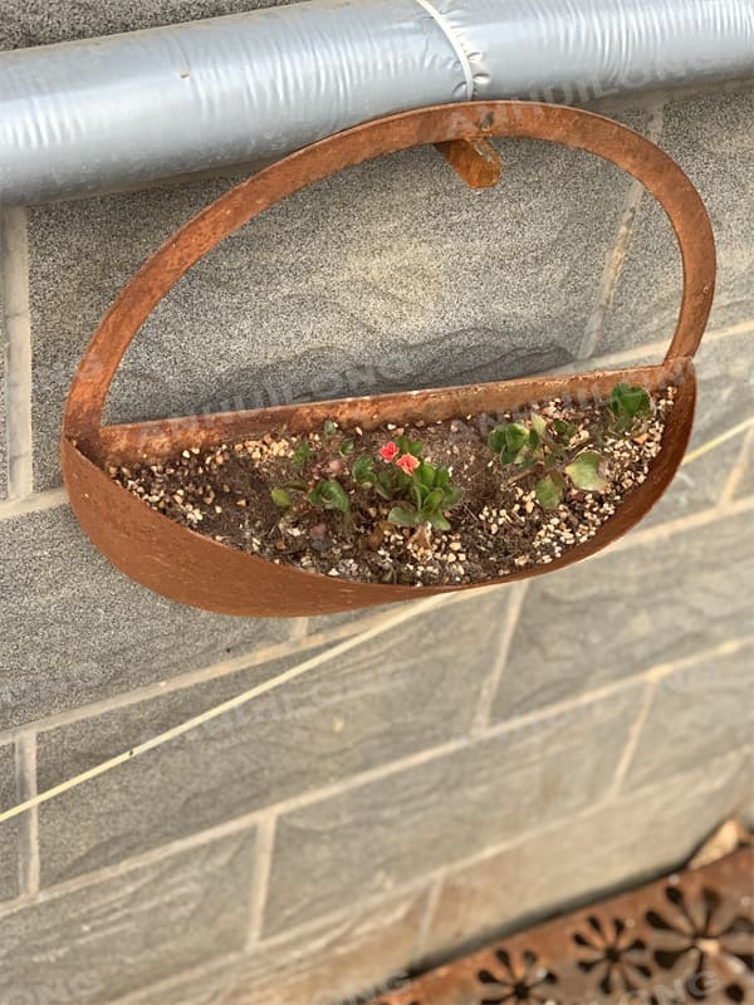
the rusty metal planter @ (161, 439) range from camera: 112.0 cm
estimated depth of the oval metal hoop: 101.3 cm
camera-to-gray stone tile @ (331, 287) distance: 114.5 cm
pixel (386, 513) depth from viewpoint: 117.5 cm
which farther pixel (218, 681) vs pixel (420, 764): Pixel (420, 764)
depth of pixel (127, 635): 124.5 cm
